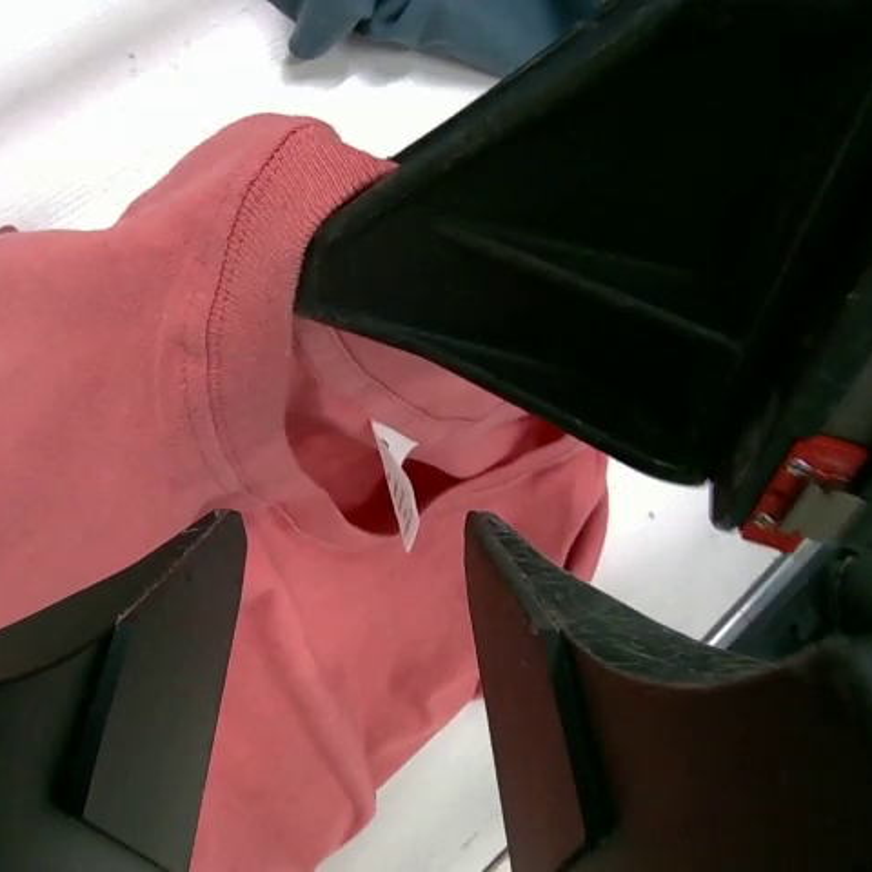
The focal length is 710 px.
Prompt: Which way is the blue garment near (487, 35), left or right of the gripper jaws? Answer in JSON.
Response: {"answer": "right"}

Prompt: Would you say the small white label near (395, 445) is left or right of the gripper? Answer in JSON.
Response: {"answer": "right"}

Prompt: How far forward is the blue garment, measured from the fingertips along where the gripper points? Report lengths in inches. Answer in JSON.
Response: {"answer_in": 11.2}

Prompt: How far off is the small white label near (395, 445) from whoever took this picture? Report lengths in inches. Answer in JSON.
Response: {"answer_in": 7.6}

